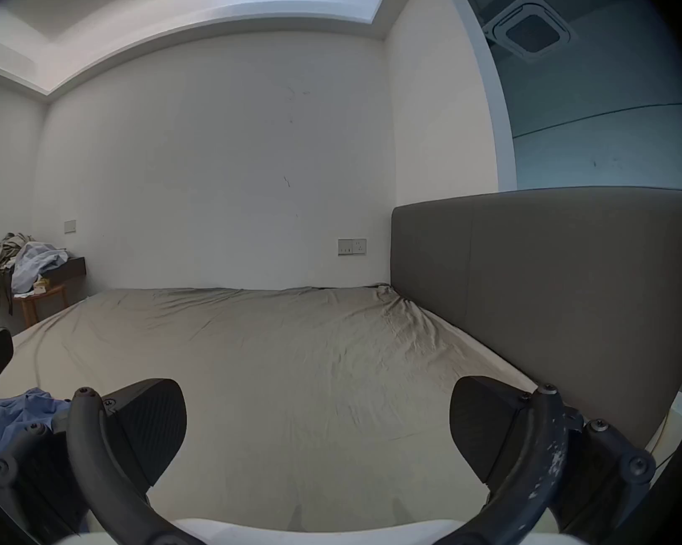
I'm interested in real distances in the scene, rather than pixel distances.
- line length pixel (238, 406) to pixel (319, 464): 22 centimetres
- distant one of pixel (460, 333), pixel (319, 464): Pixel (460, 333)
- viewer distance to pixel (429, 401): 48 centimetres
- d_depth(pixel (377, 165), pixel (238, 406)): 93 centimetres
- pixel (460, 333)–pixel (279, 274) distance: 101 centimetres
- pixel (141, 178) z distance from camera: 107 centimetres
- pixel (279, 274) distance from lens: 137 centimetres
